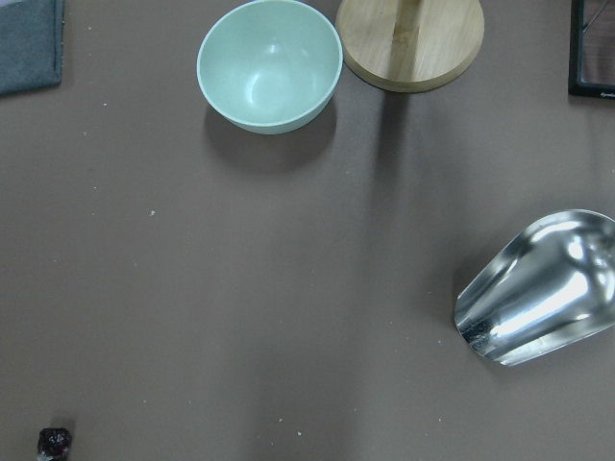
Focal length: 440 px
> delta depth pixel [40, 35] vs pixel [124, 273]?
Around 6.6 cm
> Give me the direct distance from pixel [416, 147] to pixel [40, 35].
Around 42.9 cm
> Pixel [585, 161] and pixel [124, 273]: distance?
Around 44.4 cm
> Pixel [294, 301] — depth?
Around 40.3 cm
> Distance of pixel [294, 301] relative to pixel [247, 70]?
Around 23.5 cm
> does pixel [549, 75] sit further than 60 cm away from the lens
No
